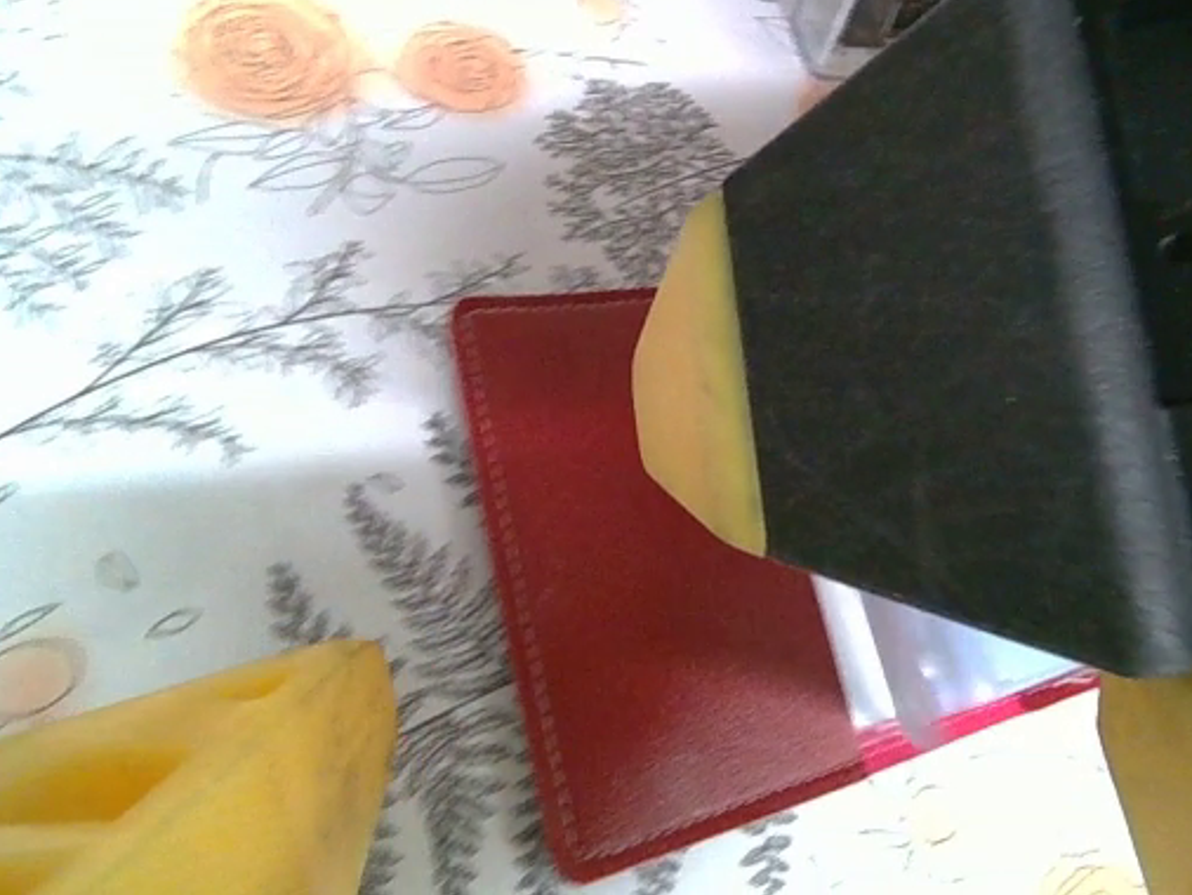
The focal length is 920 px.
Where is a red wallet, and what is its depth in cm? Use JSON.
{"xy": [684, 705], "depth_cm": 16.6}
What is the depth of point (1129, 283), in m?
0.073
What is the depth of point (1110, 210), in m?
0.074
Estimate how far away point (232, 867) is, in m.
0.066
